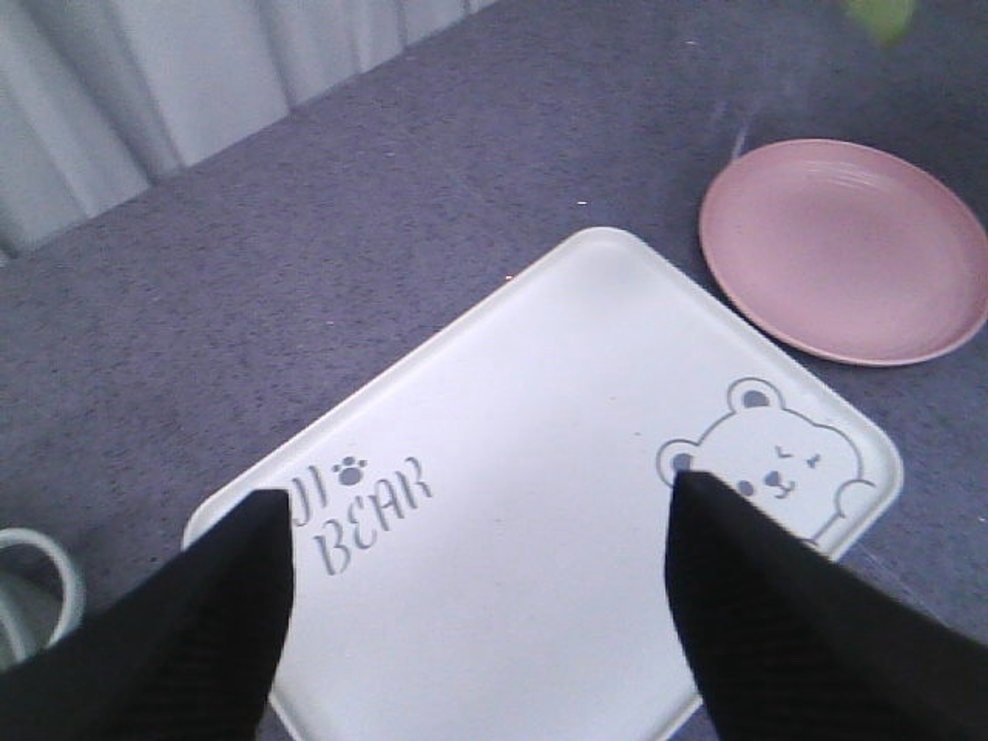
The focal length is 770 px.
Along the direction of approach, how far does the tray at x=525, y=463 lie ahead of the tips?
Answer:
Around 30.8 cm to go.
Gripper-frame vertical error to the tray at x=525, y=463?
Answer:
You'd move 17.2 cm down.
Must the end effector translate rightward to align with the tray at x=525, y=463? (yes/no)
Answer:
Yes.
